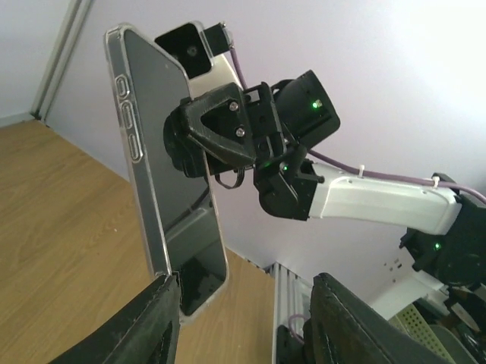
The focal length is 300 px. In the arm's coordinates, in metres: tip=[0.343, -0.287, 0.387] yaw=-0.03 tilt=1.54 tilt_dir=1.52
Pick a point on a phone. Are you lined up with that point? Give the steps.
Phone: pixel (178, 211)
Where the gripper would land, going straight down: below the picture
Offset right in the picture ≈ -0.023 m
Offset up in the picture ≈ 0.059 m
Picture right, in the arm's axes = (cos(yaw), sin(yaw)) = (cos(-0.03), sin(-0.03)) = (1.000, -0.030)
Picture up, in the arm's axes = (-sin(yaw), cos(yaw)) = (0.030, 1.000)
Move = offset right · picture right + offset up · picture up = -0.023 · (1.000, -0.030) + 0.059 · (0.030, 1.000) = (-0.021, 0.060) m
New position = tip + move = (0.343, -0.287) + (-0.021, 0.060) = (0.322, -0.227) m
Distance to move = √((-0.021)² + 0.060²) = 0.064 m
Lined up (within 0.02 m)? 0.064 ≥ 0.02, so no
